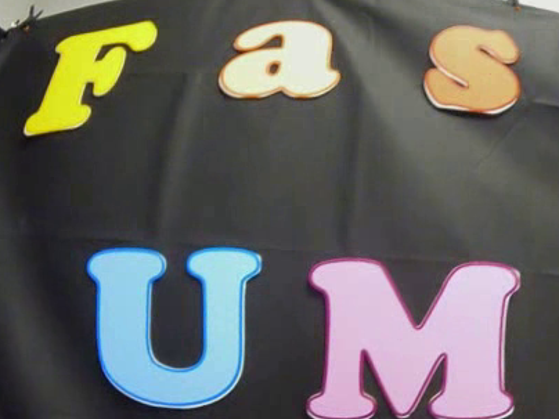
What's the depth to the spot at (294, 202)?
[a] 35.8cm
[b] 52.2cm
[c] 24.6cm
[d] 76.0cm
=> d
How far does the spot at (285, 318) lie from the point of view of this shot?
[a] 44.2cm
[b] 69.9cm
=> b
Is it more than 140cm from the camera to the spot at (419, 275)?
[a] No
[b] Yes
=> a
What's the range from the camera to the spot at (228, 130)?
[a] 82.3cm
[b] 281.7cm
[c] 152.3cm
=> a
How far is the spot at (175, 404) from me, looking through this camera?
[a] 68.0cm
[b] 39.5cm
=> a
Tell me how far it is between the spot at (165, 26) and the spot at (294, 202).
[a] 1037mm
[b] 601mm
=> b
